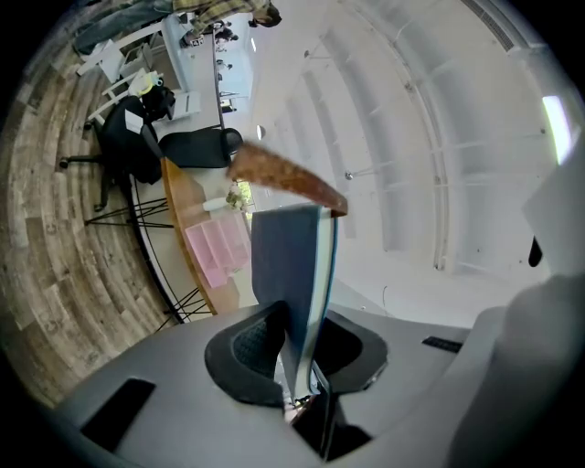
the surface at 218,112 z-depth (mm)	956
